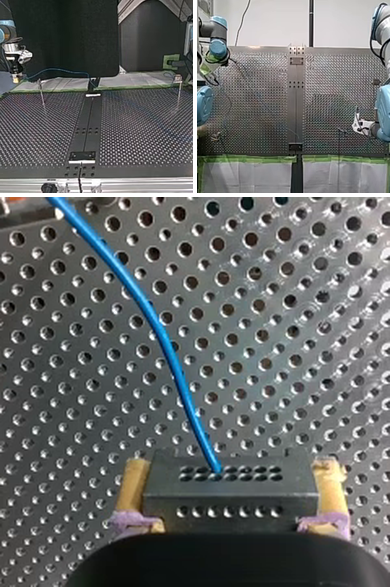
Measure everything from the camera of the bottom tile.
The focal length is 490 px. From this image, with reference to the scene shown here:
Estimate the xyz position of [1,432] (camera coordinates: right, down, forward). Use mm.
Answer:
(-141, 29, 366)

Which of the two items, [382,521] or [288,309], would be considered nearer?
[288,309]

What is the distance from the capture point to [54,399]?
1.155ft

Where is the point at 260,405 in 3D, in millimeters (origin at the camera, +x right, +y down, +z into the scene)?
(46, 10, 340)

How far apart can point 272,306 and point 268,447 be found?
0.342 ft

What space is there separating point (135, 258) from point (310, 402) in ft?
0.492

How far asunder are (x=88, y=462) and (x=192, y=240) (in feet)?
0.595

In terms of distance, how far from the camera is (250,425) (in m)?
0.345

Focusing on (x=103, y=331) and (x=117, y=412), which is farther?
(x=117, y=412)

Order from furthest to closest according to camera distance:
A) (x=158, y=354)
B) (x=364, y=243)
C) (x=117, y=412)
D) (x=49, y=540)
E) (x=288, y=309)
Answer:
(x=49, y=540) > (x=117, y=412) > (x=158, y=354) > (x=288, y=309) > (x=364, y=243)

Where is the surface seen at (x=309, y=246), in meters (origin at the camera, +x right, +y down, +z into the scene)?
(0.069, -0.087, 0.292)

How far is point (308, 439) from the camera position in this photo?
347mm

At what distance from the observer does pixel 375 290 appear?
0.980ft

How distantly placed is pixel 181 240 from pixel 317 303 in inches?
3.65

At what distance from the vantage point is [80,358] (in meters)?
0.336

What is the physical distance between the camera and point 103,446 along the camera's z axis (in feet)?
1.194

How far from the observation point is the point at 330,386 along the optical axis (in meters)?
0.331

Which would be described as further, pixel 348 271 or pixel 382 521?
pixel 382 521

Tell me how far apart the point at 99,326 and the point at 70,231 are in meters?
0.059

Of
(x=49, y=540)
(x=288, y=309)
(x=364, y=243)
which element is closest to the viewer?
(x=364, y=243)

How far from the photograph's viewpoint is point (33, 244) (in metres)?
0.308

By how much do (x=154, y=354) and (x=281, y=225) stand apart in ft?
0.373

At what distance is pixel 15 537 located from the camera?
40.8cm
